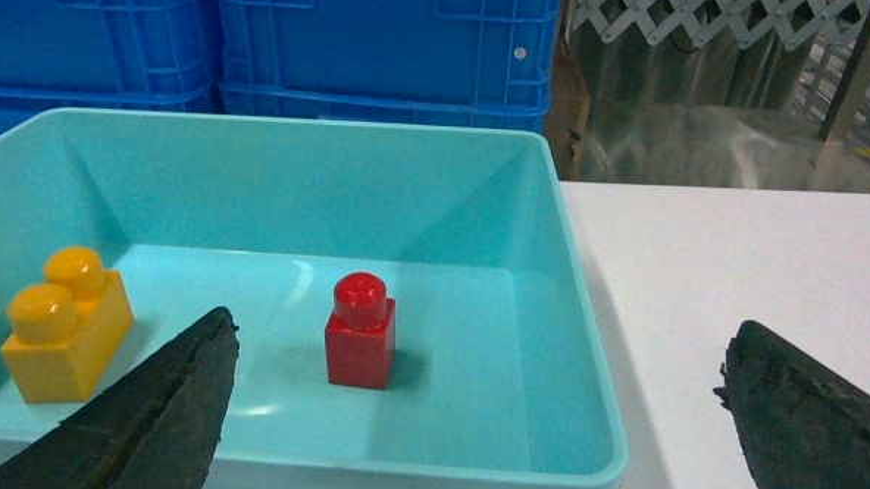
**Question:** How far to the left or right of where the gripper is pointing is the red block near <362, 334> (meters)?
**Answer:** left 0.044 meters

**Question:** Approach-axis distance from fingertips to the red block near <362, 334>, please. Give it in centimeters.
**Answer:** 13.9 centimeters

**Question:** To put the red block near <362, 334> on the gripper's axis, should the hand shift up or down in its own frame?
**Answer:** down

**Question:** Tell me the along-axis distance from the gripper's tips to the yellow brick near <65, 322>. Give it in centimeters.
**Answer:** 13.0 centimeters

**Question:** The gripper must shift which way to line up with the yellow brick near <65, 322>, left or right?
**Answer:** left

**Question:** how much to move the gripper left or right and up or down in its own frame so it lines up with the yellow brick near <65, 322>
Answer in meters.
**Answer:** left 0.182 meters; down 0.117 meters

